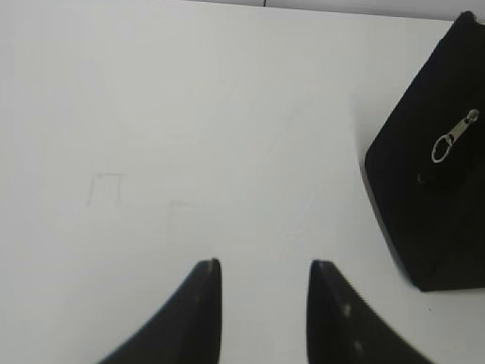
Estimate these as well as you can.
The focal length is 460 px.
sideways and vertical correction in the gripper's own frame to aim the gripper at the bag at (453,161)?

Right by 0.141 m, then down by 0.041 m

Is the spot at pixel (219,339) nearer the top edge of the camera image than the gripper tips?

Nope

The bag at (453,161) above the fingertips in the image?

Yep

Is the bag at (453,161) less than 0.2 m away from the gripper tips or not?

Nope

